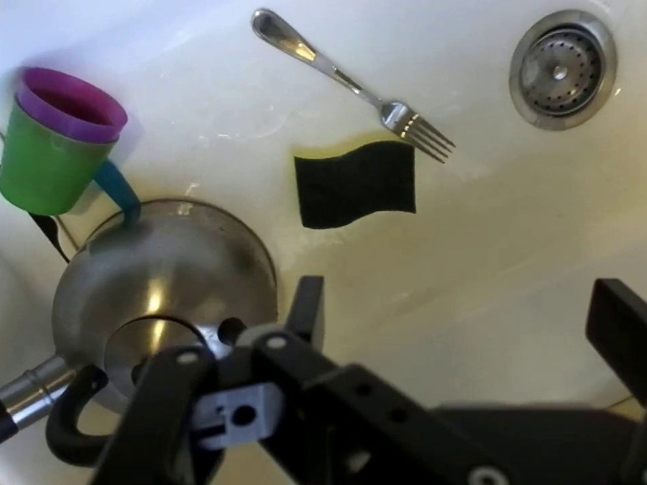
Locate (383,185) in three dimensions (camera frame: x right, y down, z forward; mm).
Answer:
(61, -58, 496)

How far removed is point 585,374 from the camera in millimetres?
585

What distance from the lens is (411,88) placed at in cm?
46.5

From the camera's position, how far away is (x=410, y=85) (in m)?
0.464

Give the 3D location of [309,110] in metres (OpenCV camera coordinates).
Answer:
(-0.013, -0.124, 0.466)

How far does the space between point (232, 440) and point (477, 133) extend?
0.438m

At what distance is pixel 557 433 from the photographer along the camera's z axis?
8.6 centimetres

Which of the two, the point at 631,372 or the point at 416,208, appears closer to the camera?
the point at 631,372

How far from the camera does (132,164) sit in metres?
0.475

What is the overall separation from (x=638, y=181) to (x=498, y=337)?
0.231m

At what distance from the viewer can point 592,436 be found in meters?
0.085

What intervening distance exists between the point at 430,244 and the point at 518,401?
24.2cm

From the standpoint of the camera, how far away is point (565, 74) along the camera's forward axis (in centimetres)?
47.8

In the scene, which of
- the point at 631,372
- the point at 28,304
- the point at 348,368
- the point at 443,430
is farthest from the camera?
the point at 28,304

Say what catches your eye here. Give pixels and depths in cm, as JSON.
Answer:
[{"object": "sink", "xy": [500, 249], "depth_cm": 53.0}, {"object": "sponge", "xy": [356, 185], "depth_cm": 49.5}, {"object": "kettle", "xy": [196, 263], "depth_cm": 41.2}]

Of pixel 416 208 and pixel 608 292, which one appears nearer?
pixel 608 292

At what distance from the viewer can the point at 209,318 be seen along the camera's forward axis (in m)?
0.398

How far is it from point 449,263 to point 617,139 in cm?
21.8
